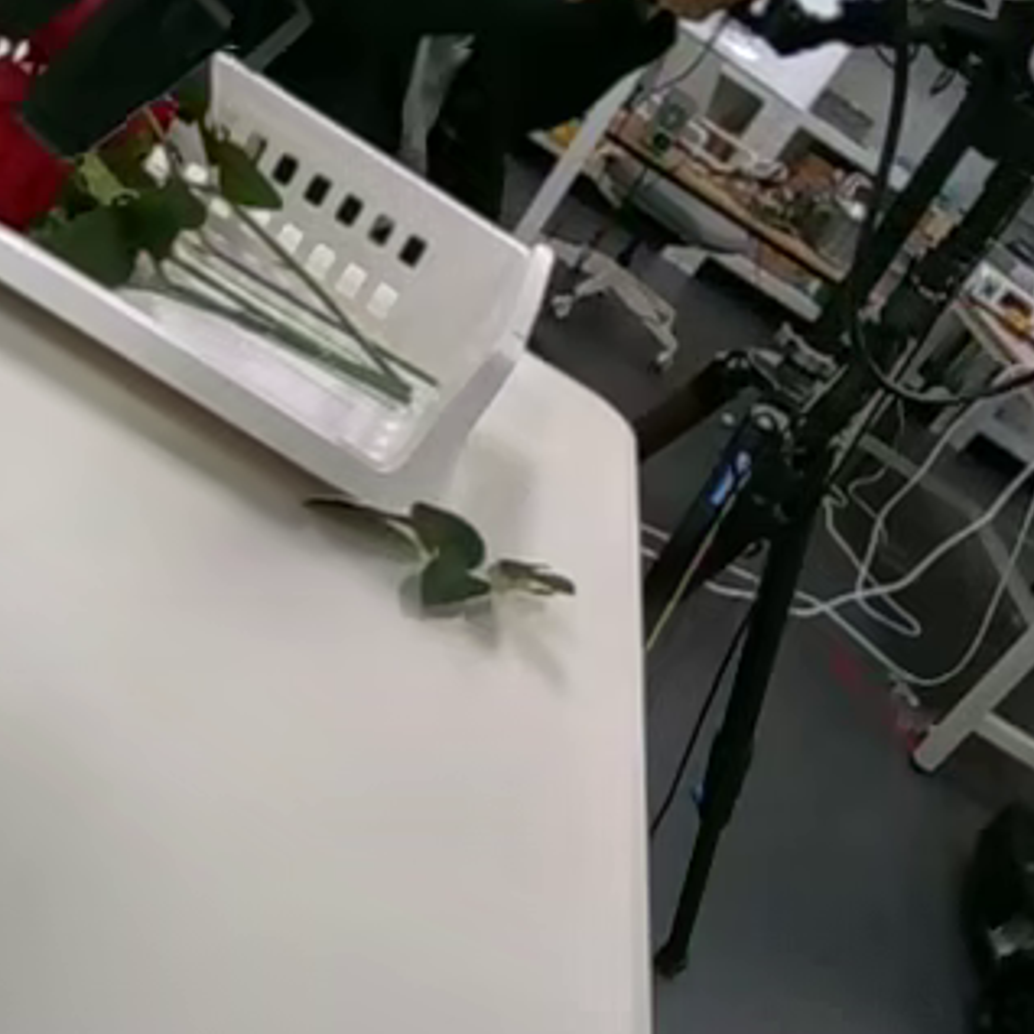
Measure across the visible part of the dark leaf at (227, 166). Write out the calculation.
Real size ≈ 6.3 cm
Edge pixels: (202, 136), (265, 211)
Apparent size = sqrt((265 - 202)^2 + (211 - 136)^2) = 98 px
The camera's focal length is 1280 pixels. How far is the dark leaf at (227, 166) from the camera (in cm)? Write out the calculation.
Distance = focal length * real size / apparent size = 1280 * 6.3 / 98 = 82.3 cm
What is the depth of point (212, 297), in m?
0.774
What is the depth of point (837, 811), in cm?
240.8
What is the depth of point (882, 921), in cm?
219.0
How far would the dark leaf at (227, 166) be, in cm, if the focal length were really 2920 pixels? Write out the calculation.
Distance = focal length * real size / apparent size = 2920 * 6.3 / 98 = 187.7 cm
